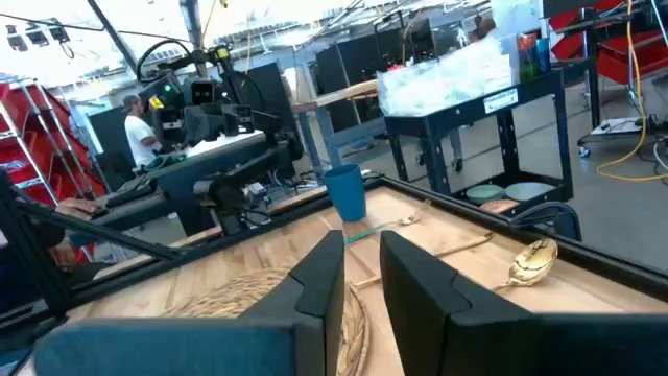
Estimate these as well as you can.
<question>Set the gripper width for the cup seen at <341, 179>: how wide is it? In m, please. A rough figure will do. Number only.</question>
<answer>0.07</answer>
<question>If you measured the cup seen at <341, 179> with a tape, what would you get along its longest side? In m, please. A rough figure will do. Number only.</question>
<answer>0.12</answer>
<question>Estimate, in the real 3D scene, the distance from the gold spoon seen at <537, 257> to the fork seen at <407, 220>. In m, please. A rough figure will do. Number only.</question>
<answer>0.25</answer>
<question>Which lies at the greater depth: the gold spoon seen at <537, 257> or the cup seen at <341, 179>?</question>
<answer>cup</answer>
<question>Find the distance between the fork and the camera. In m, please. A rough figure will do. Number only.</question>
<answer>0.61</answer>
